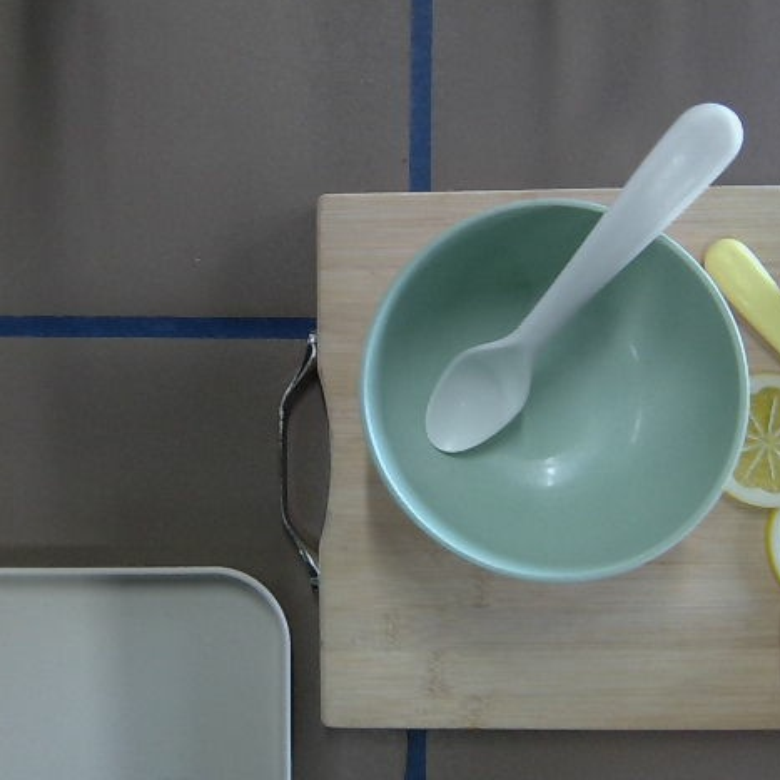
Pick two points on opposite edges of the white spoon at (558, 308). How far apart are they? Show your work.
Actual size ≈ 16.0 cm
Opposite edges: (432, 443), (737, 117)
Size in pixels = √((737 - 432)² + (443 - 117)²) = 446 px
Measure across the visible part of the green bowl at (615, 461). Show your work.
Actual size ≈ 13.6 cm
Opposite edges: (378, 311), (728, 473)
Size in pixels = √((728 - 378)² + (473 - 311)²) = 386 px
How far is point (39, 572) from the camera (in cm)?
35.8
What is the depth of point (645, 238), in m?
0.27
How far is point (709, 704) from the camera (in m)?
0.34
